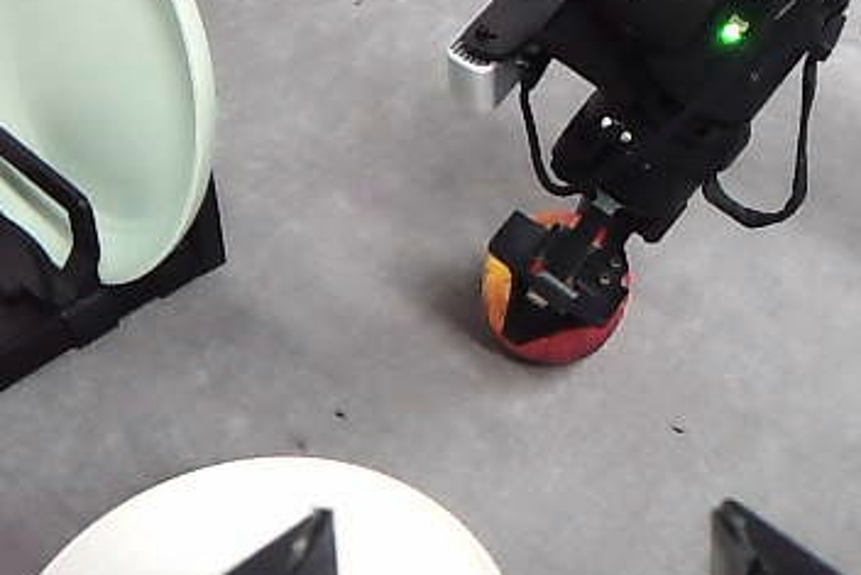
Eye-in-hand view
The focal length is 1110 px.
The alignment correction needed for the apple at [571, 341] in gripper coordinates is 2 cm right and 13 cm down.
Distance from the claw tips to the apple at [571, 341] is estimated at 40 cm.
